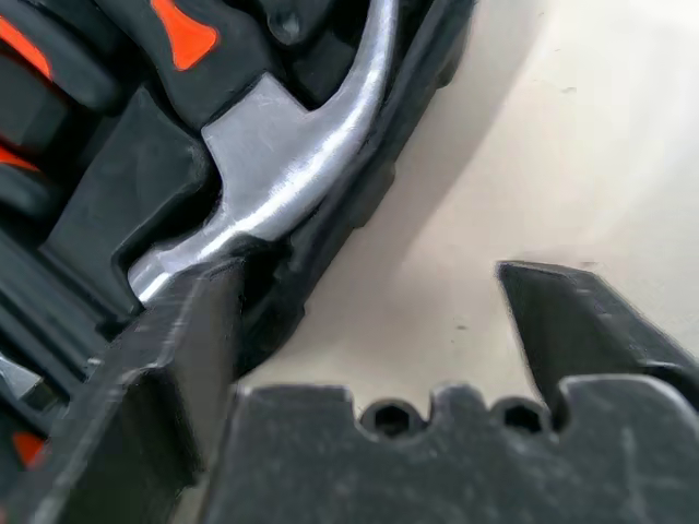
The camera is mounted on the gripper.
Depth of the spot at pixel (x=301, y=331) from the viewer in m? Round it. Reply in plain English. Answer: Around 0.12 m.
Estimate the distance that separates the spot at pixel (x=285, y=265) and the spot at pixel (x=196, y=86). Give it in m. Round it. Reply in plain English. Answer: Close to 0.05 m.
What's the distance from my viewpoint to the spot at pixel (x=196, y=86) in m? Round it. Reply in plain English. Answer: Looks like 0.11 m.
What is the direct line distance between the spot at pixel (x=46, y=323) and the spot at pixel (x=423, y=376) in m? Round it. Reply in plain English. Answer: approx 0.10 m
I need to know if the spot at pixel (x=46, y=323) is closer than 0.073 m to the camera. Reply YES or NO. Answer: NO.
